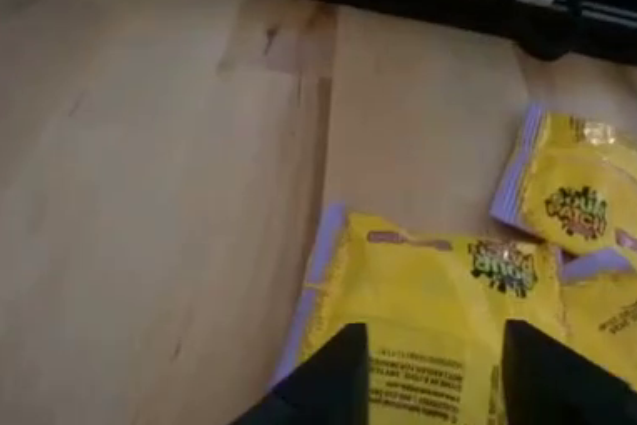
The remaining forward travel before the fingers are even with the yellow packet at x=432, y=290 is 0.04 meters.
